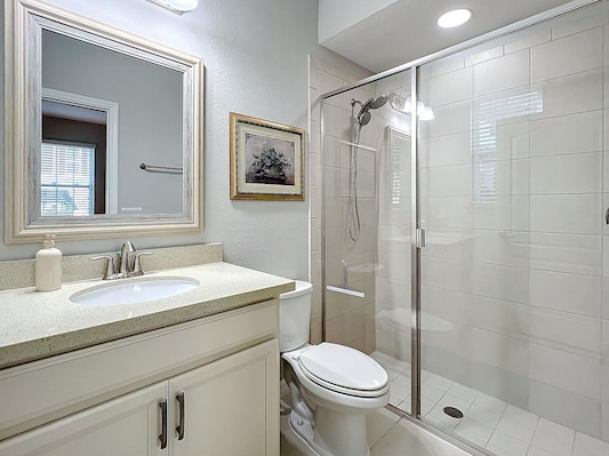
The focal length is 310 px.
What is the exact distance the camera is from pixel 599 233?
1498 mm

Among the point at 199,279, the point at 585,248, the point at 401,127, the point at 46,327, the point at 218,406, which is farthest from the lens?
the point at 401,127

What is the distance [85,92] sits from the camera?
113cm

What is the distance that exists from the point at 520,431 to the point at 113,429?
187 centimetres

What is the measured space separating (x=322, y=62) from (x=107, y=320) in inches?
77.8

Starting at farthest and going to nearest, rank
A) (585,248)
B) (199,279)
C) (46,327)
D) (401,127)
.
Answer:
(401,127) → (585,248) → (199,279) → (46,327)

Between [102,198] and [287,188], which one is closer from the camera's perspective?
[102,198]

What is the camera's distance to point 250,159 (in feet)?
5.48

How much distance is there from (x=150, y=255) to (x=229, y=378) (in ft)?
2.05

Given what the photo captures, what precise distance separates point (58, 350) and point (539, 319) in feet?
6.94

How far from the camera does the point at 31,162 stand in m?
1.02

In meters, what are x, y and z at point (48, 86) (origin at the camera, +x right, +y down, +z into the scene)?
(-0.94, -0.52, 1.04)

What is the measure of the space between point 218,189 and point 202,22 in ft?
2.68

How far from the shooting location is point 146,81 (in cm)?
128

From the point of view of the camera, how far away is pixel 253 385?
1.11 metres

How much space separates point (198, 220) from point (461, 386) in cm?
178

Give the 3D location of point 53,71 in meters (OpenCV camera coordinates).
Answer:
(-0.93, -0.58, 1.05)

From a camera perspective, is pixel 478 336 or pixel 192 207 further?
pixel 478 336

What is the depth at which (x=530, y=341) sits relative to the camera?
182 centimetres

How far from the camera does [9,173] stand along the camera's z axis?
0.97m

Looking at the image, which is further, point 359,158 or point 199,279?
point 359,158

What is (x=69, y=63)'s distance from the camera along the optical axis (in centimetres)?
109

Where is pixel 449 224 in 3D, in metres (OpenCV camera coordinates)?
(0.84, -0.03, 1.90)
